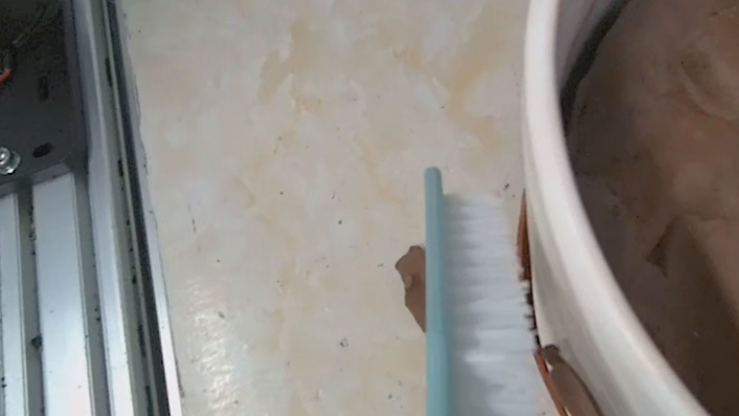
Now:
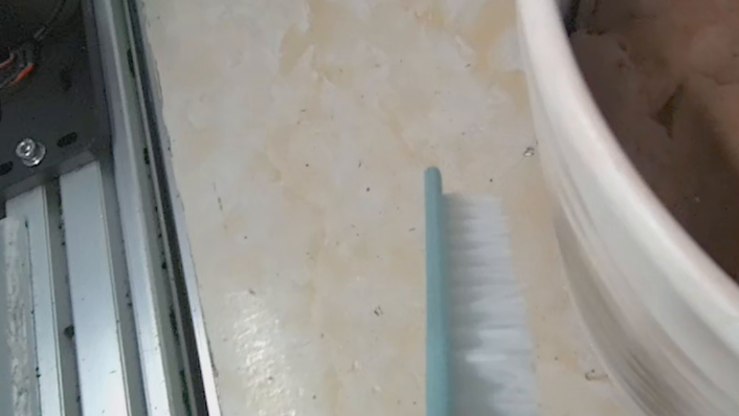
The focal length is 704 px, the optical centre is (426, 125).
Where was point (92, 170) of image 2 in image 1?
[66, 181]
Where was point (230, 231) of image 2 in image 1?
[203, 253]
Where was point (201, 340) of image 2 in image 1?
[168, 358]
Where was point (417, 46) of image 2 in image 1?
[394, 84]
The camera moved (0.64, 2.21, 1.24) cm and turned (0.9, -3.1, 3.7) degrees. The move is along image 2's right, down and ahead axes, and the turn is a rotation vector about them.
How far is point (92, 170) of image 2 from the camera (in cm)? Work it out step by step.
Same point in image 1: (66, 181)
Lens distortion: small
With the camera's turn undone = (66, 181) rotated by (-0.9, 3.1, -3.7) degrees = (117, 212)
Disparity in y = 212 − 170 = 42 px
Pixels from centre = 212 − 125 = 87 px
Depth = (focal length × move down − pixels from centre × move ahead) ÷ disparity = (704 × 2.21 − 87 × 1.24) ÷ 42 = (1555.84 − 107.88) ÷ 42 = 1447.96 ÷ 42 = 34.5 cm
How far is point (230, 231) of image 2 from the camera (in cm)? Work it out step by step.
Same point in image 1: (203, 253)
Lens distortion: small, but non-square pixels can throw off triangulation
Depth ≈ 32.0 cm
